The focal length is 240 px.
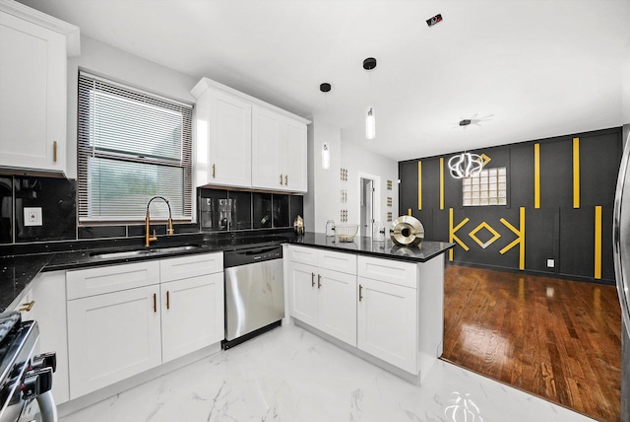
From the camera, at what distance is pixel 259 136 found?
2.65m

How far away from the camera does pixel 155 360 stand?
1.69 meters

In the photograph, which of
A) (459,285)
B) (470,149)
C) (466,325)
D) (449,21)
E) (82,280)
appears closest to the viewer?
(82,280)

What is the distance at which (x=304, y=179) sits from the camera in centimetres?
317

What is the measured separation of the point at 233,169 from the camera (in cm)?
245

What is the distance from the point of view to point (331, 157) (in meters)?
3.73

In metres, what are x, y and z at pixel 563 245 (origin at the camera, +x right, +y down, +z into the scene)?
(4.50, 0.62, 4.35)

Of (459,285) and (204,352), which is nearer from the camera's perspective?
(204,352)

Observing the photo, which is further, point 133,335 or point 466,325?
point 466,325

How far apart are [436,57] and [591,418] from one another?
9.10 feet

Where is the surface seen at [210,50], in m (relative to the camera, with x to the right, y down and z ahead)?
(-0.91, -1.39, 2.08)

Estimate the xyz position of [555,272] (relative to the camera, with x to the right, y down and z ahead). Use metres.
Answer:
(4.43, 1.13, 4.42)

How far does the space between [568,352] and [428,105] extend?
290cm

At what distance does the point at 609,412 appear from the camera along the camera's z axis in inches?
57.4

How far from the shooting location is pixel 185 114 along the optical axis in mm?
2492

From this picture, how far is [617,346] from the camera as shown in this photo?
6.97 ft

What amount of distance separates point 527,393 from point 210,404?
2.10m

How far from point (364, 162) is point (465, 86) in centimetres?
260

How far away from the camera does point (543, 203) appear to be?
14.9ft

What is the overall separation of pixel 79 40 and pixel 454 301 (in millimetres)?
4626

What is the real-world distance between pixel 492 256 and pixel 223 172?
18.1ft

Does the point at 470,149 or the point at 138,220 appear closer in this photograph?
the point at 138,220

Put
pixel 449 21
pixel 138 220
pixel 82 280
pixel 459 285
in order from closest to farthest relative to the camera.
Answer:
pixel 82 280 → pixel 449 21 → pixel 138 220 → pixel 459 285
